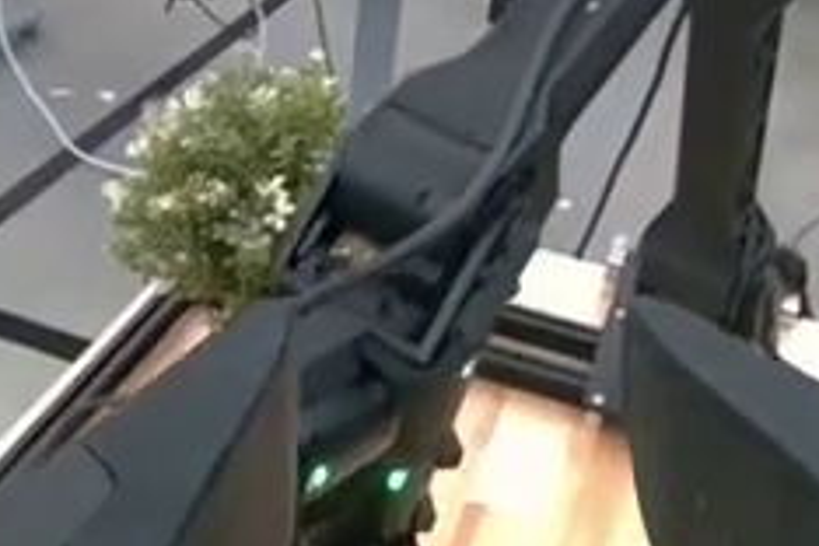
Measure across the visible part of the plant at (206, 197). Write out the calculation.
Physical span: about 15.3 cm
Opposite edges: (167, 283), (268, 67)
Span in pixels = sqrt((268 - 167)^2 + (283 - 67)^2) = 238 px
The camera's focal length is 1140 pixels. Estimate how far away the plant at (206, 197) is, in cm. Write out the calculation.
Distance from the camera = focal length * physical span / span in pixels = 1140 * 15.3 / 238 = 73.3 cm
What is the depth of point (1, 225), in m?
2.454
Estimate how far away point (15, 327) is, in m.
2.159
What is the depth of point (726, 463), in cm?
8.2
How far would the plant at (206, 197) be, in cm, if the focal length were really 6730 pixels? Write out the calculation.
Distance from the camera = focal length * physical span / span in pixels = 6730 * 15.3 / 238 = 432.6 cm
